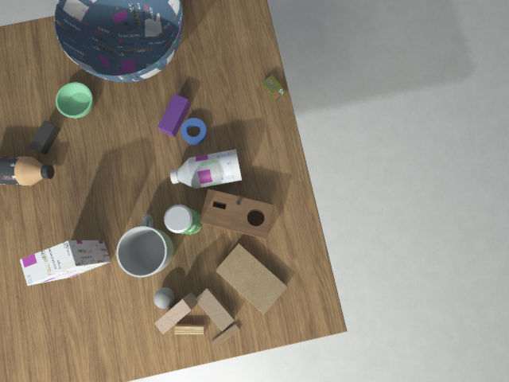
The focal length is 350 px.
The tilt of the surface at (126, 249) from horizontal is 87°.
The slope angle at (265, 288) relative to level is 0°.
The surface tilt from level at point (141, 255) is 0°.
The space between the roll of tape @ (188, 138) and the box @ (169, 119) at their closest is 0.8 centimeters.
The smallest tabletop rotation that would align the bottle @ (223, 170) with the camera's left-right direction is 11°.
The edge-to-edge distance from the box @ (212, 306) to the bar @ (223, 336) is 0.7 centimeters.
